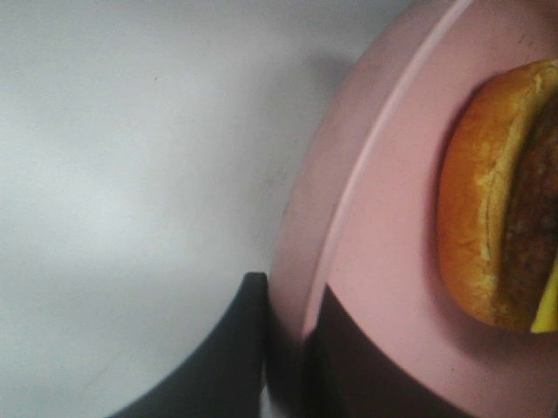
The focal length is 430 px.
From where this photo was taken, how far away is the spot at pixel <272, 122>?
approximately 9.1 inches
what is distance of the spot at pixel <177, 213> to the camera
approximately 8.3 inches
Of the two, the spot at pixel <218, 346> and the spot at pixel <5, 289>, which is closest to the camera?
the spot at pixel <218, 346>
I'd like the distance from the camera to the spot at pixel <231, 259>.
approximately 9.2 inches
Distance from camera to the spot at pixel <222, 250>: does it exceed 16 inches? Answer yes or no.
no
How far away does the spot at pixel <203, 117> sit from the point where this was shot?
approximately 8.2 inches
